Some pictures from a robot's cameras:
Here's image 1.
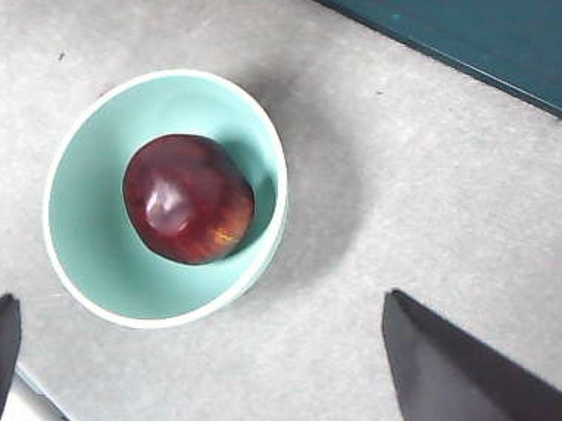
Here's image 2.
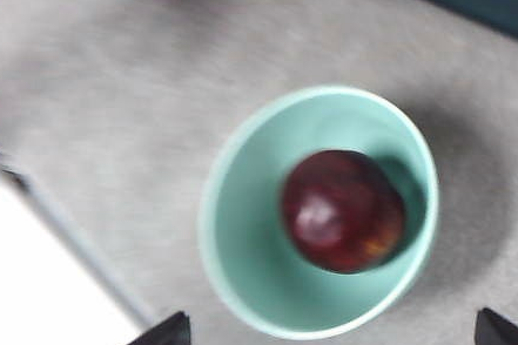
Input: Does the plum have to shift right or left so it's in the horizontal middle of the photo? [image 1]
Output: right
